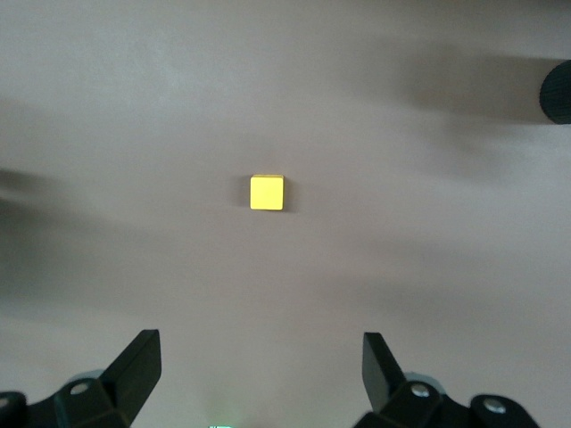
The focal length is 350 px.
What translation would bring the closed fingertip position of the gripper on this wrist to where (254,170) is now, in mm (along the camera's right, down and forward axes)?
(-44, -134, 411)

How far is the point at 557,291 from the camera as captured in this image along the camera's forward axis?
0.603 metres

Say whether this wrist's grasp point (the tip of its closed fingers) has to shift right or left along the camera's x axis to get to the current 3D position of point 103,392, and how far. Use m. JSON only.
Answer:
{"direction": "left", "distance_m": 0.048}

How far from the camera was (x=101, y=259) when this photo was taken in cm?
61.6

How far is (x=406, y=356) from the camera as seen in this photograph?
0.638 metres

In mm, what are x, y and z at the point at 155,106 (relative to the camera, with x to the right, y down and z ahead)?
(-214, -176, 557)

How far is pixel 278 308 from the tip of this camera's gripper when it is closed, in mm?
475

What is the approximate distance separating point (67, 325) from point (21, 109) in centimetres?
39.4

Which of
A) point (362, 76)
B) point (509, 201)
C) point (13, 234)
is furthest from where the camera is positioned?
point (13, 234)

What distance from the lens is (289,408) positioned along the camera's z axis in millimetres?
672

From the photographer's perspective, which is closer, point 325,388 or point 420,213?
point 420,213

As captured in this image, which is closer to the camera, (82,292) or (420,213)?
(420,213)

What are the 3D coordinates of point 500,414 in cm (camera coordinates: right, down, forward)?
(5.7, 5.3, 9.2)

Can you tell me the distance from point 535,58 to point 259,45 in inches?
16.73

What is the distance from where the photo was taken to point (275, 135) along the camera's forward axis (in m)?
0.561

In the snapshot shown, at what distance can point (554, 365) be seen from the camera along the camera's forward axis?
63.3 cm

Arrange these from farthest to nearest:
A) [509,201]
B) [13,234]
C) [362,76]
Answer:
[13,234] → [509,201] → [362,76]

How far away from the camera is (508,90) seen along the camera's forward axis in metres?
0.535

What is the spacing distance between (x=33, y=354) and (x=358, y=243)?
65.5 centimetres

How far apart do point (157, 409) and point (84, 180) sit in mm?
466

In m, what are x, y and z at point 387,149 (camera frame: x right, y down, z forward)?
(0.162, -0.107, 0.561)

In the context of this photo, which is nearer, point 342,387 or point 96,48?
point 96,48

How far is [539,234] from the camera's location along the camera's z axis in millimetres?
582

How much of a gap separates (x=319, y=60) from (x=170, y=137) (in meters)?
0.269

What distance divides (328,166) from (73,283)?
0.508 meters

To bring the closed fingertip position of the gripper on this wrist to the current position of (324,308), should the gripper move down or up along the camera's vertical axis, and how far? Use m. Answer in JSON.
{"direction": "down", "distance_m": 0.109}

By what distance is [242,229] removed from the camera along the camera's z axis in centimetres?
59.7
